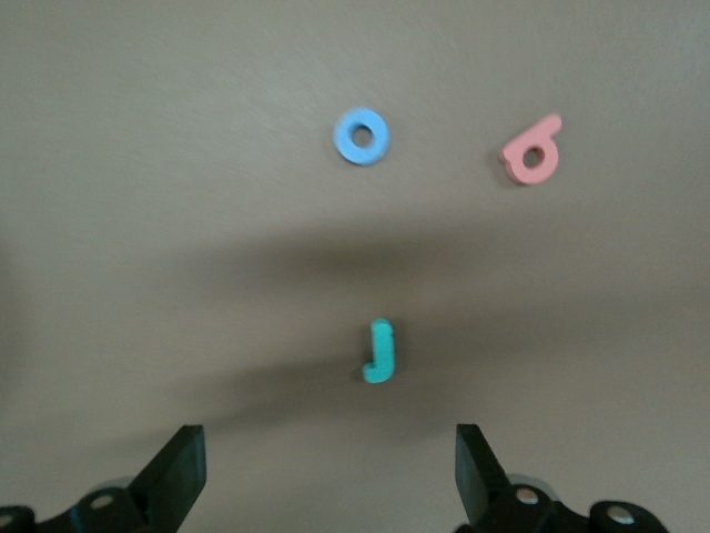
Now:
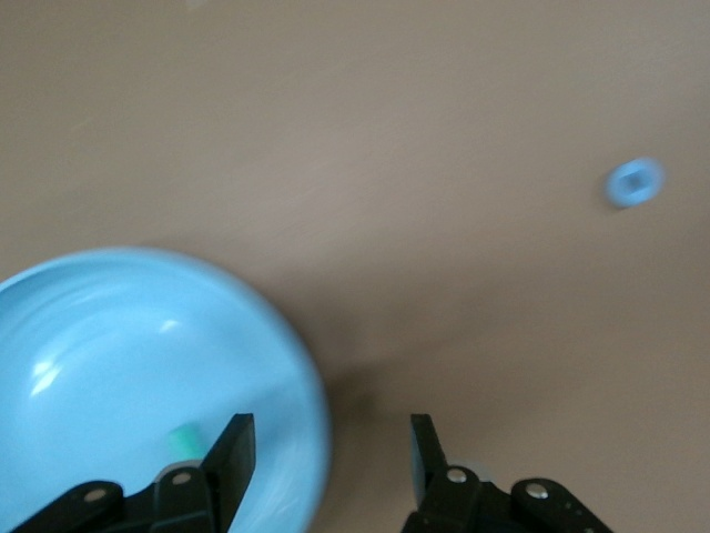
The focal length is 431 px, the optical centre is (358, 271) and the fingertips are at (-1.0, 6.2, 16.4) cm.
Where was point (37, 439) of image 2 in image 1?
out of view
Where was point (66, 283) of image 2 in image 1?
out of view
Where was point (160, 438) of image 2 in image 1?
out of view
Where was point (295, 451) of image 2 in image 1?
out of view
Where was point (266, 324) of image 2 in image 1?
out of view
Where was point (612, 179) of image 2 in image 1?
[339, 125]
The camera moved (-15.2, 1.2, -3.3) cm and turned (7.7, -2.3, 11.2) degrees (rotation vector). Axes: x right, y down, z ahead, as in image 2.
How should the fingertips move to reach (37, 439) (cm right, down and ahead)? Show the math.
Match in image 1: out of view, so can't triangulate
Depth ~ 22.5 cm
Right of the camera ~ -17.0 cm
Down from the camera ~ 8.8 cm
From the fingertips = (right, down, depth) - fingertips = (-17.0, 8.8, 22.5) - (-1.0, 6.2, 16.4) = (-16.0, 2.6, 6.1) cm
Between the fingers? no
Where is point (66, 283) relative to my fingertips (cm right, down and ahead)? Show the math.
Match in image 1: out of view, so can't triangulate
Depth ~ 21.5 cm
Right of the camera ~ -14.8 cm
Down from the camera ~ 0.6 cm
From the fingertips = (right, down, depth) - fingertips = (-14.8, 0.6, 21.5) - (-1.0, 6.2, 16.4) = (-13.8, -5.6, 5.1) cm
Between the fingers? no
